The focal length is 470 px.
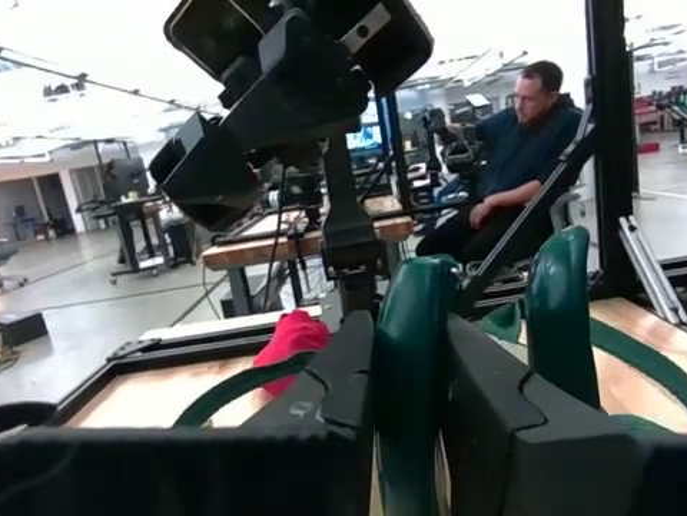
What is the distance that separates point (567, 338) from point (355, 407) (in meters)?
0.062

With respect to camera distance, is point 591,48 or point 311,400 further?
point 591,48

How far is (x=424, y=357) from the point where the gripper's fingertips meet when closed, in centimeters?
1.3

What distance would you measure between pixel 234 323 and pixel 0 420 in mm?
347

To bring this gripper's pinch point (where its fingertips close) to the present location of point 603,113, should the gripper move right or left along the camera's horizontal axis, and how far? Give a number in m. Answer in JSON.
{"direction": "right", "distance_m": 0.324}

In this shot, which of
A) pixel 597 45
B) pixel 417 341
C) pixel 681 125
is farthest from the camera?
pixel 681 125

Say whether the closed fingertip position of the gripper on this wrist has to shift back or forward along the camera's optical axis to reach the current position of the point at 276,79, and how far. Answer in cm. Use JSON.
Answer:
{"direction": "forward", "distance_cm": 11.8}

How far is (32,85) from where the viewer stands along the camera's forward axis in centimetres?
473.6

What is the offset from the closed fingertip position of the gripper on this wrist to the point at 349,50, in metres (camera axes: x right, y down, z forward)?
(-0.010, -0.130, 0.137)

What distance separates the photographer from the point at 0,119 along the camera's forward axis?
4754mm

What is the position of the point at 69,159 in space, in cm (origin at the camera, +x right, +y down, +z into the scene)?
(-303.8, -108.7, 521.3)

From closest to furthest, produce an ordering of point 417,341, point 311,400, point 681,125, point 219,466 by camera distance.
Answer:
point 219,466 < point 311,400 < point 417,341 < point 681,125

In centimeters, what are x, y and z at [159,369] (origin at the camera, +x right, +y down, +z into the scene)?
(-26.9, 16.3, 68.3)

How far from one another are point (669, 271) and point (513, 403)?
735 millimetres

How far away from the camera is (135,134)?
508.2 centimetres

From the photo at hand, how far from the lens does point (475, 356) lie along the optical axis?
80mm

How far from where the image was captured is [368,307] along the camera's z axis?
0.660 m

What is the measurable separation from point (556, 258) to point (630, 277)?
62.4 centimetres

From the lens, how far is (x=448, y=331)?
9.2 cm

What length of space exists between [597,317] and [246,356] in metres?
0.482

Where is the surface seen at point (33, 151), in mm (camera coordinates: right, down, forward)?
(-3254, -1120, 4943)

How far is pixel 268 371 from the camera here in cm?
24.1

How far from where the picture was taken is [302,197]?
1.754 m

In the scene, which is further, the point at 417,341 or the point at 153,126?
the point at 153,126

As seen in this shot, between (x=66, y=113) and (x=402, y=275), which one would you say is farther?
(x=66, y=113)

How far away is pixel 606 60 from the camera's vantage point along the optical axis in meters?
0.565

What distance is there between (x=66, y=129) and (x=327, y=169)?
5.328 meters
